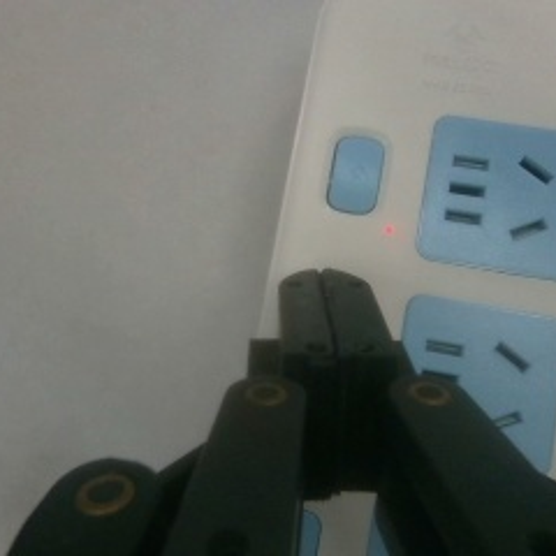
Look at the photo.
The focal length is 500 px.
Is the blue switch @ (360, 154) too wide to grasp if the fingers open to 30 millimetres?
A) Yes
B) No
B
The location of the blue switch @ (360, 154): how do I move the power strip @ (443, 198) there, using the camera's left/right, up/down and forward/back?
18 millimetres left, then 11 millimetres up, then 3 millimetres forward.
